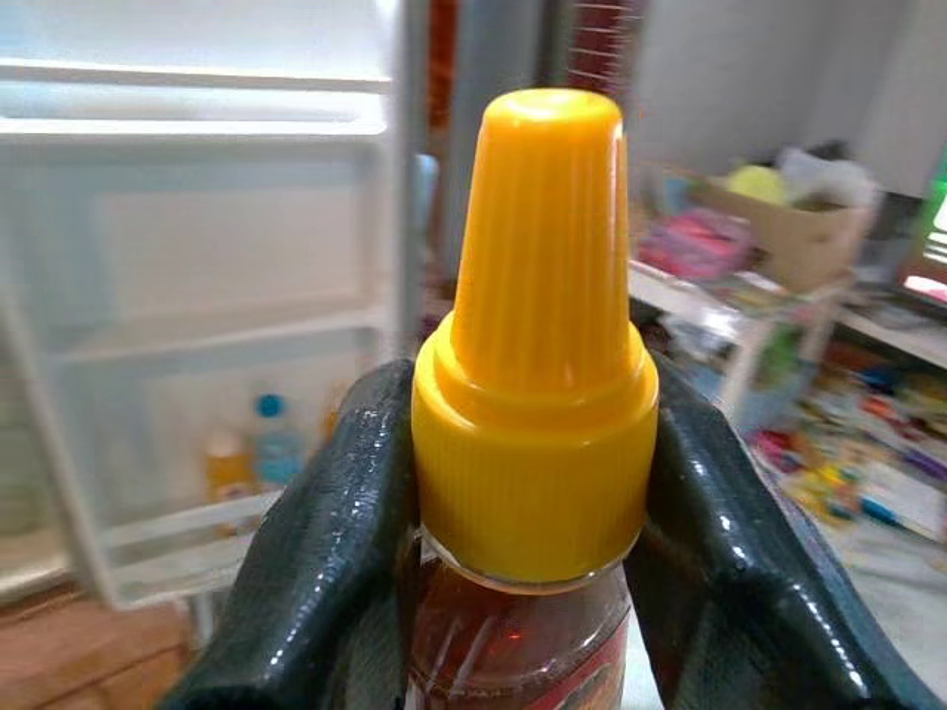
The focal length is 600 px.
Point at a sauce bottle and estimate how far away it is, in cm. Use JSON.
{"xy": [531, 355], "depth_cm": 6.0}
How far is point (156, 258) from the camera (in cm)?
59.2
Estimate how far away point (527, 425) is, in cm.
6.2
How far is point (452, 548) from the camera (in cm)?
7.3
